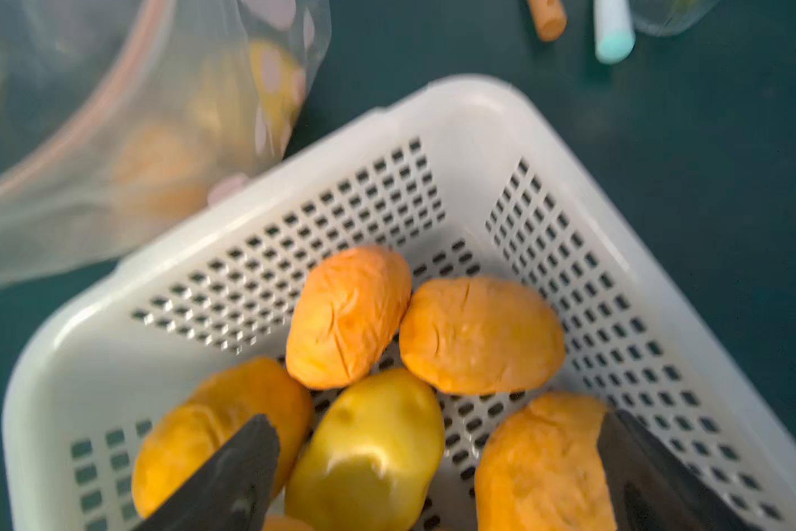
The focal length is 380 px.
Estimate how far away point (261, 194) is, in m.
0.185
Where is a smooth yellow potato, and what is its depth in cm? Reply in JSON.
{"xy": [369, 463], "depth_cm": 19.1}
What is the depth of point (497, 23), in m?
0.325
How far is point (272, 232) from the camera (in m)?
0.198
